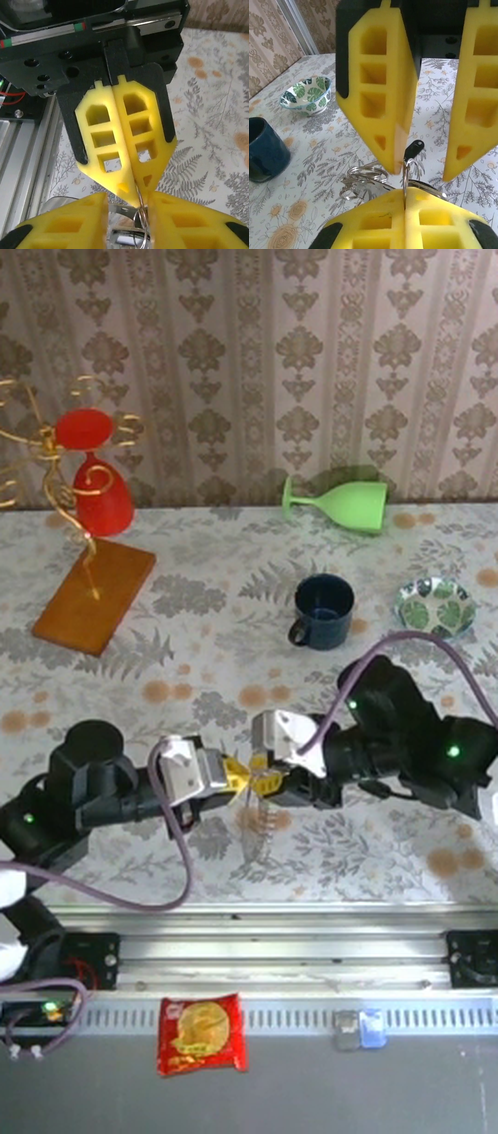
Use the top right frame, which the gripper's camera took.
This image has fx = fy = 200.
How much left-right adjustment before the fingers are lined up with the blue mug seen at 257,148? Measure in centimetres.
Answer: Left: 23.0 centimetres.
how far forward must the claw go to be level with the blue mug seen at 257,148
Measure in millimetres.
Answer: 198 millimetres.
